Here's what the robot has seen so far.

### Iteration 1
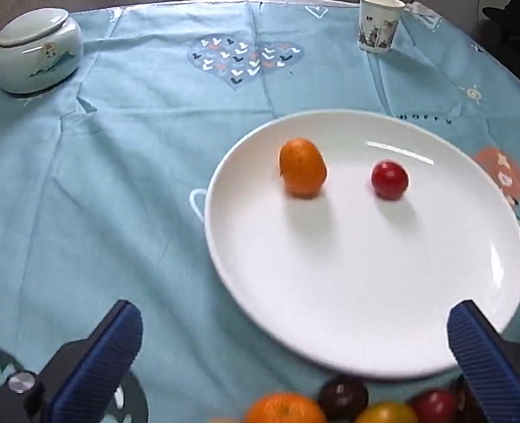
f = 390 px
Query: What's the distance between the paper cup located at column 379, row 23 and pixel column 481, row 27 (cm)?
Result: ~105.5 centimeters
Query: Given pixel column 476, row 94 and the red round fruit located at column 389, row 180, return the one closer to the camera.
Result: The red round fruit located at column 389, row 180, I think.
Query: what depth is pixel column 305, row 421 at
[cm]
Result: About 17.7 centimeters from the camera.

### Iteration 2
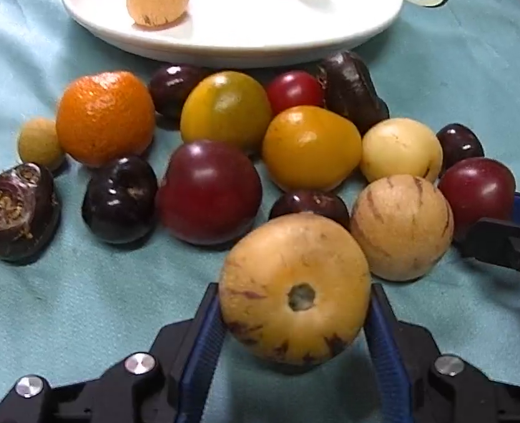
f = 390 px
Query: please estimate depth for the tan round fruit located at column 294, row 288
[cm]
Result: The depth is 10.3 centimeters.

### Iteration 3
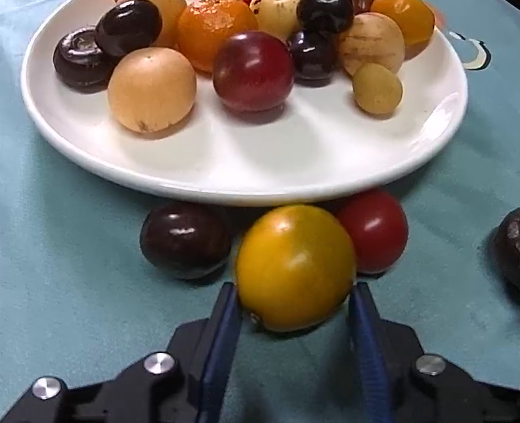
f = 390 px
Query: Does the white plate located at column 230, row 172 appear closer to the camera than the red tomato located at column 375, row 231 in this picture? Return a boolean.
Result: False
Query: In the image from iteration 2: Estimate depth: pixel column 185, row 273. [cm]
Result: I'd estimate 14.5 centimeters.
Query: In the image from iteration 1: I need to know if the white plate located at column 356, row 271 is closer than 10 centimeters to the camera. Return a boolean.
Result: False
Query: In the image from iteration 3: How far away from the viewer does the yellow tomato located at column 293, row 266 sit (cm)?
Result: Somewhere near 10.9 centimeters.
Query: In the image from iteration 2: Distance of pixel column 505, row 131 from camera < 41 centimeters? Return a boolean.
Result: True
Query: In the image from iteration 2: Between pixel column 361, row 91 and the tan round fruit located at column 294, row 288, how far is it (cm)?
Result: 10.5 centimeters
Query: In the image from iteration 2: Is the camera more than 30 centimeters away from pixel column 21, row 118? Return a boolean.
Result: False
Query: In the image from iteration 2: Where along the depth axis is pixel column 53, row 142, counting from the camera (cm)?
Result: Approximately 15.5 centimeters.
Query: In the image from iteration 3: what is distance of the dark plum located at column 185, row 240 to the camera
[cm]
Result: Depth: 12.3 centimeters.
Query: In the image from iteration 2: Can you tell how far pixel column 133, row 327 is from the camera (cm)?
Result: Somewhere near 13.1 centimeters.
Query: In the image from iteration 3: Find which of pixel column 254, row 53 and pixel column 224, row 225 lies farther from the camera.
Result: Pixel column 254, row 53 lies farther out.
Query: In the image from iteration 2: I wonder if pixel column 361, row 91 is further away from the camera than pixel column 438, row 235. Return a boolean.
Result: True
